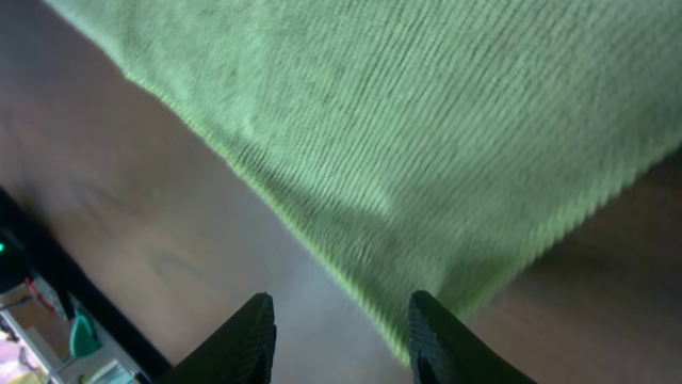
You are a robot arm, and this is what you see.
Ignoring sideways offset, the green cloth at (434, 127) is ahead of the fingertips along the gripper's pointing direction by 1.5 centimetres.
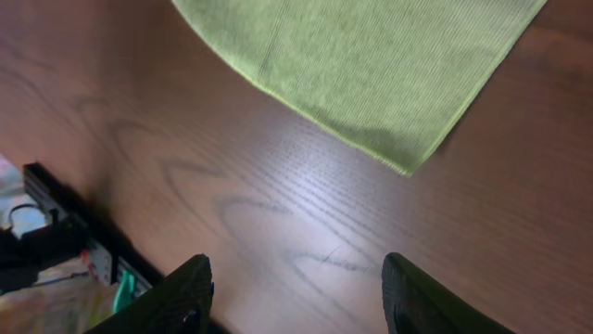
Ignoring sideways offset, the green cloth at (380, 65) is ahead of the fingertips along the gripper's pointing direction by 16.2 centimetres.
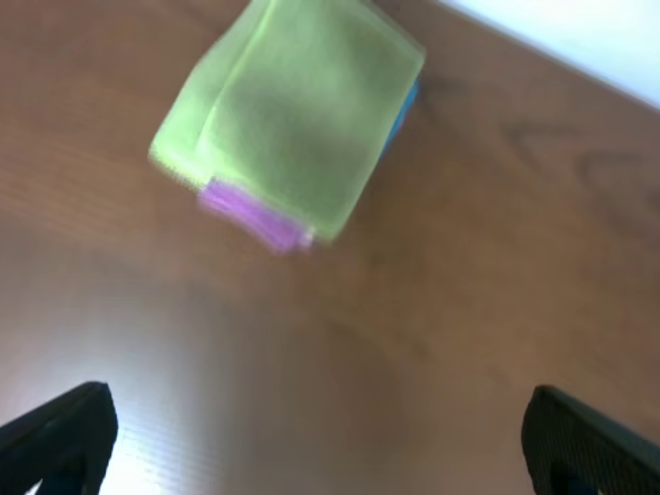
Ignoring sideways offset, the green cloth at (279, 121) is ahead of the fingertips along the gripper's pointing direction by 22.2 centimetres.
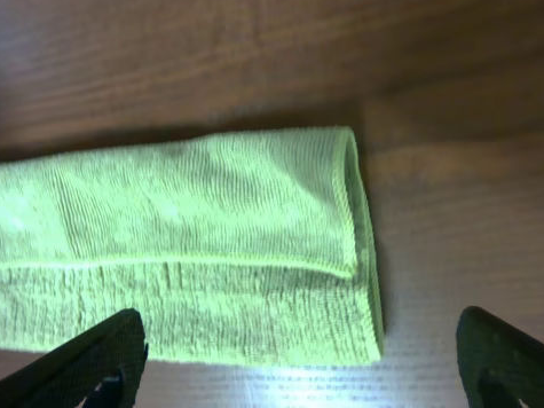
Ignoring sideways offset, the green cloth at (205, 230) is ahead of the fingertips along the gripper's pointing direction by 9.0 centimetres.
